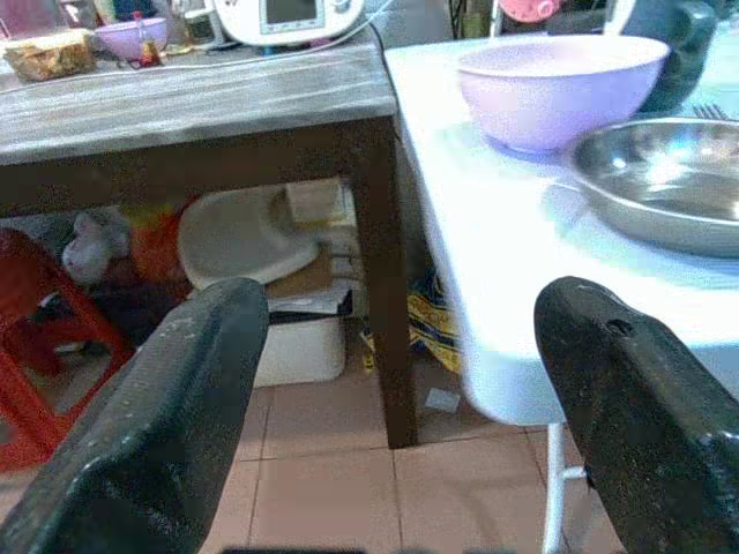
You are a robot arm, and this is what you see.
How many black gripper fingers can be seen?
There are two black gripper fingers.

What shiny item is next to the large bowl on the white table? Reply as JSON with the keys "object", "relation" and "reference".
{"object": "round metal dish", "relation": "next to", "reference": "large purple bowl"}

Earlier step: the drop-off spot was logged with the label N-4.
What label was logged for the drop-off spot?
The label was N-4.

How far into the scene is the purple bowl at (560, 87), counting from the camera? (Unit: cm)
29.2 centimetres.

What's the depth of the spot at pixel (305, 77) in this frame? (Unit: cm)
63.1 centimetres.

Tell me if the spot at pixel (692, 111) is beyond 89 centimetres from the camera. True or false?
False.

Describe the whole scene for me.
This is a cluttered indoor room with a tiled floor, a dark-framed wooden table and a smooth white table. Household items sit on the tabletops, and assorted things are stored under the wooden one. Part of a red stool shows at the left side.

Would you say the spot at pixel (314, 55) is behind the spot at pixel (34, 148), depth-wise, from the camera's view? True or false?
True.

